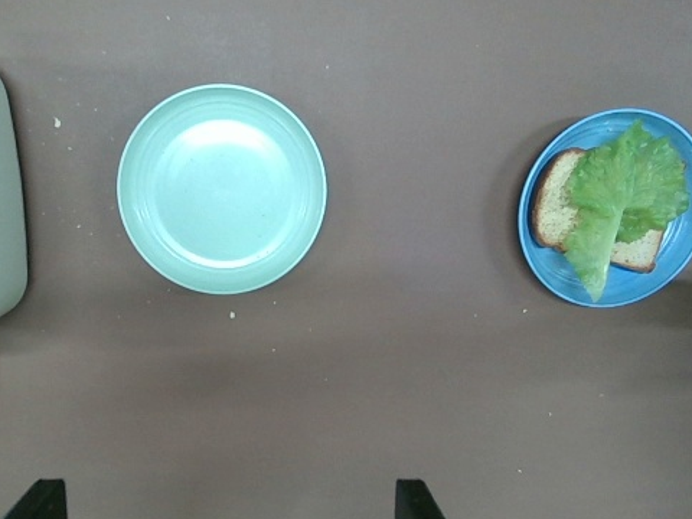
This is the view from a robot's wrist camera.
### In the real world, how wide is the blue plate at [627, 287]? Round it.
It measures about 20 cm.

